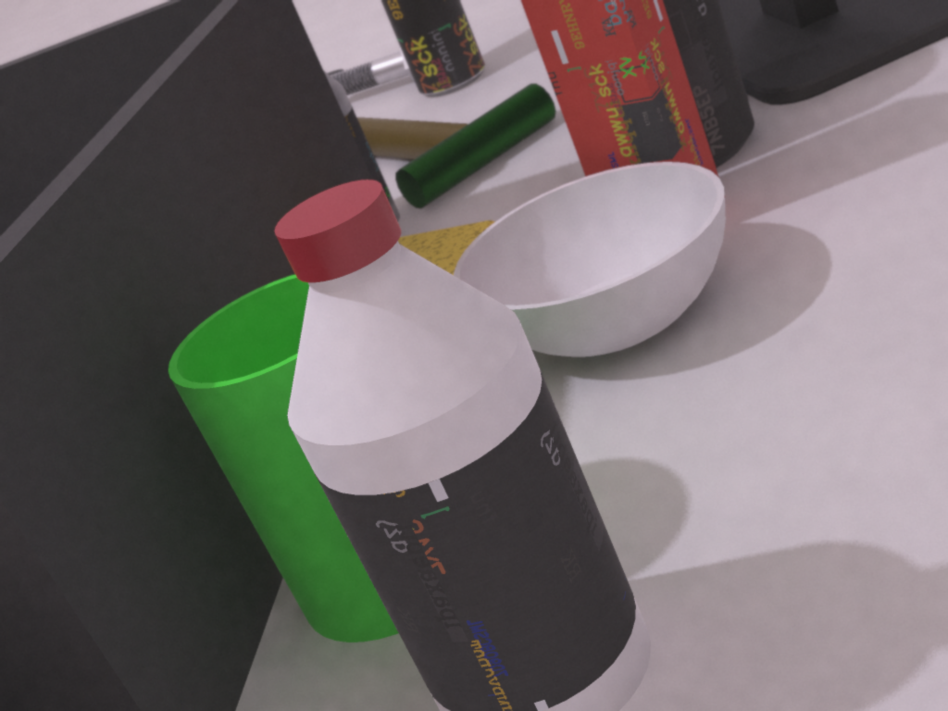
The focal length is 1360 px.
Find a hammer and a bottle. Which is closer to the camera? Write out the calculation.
Hammer: at (455, 143), depth: about 80.9 cm
Bottle: at (454, 472), depth: about 34.8 cm
Comparison: 34.8 < 80.9
Closer: bottle
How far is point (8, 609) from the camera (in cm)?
39.5
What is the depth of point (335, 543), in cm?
44.7
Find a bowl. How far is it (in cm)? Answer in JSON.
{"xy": [601, 252], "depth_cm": 62.8}
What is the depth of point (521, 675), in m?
0.378
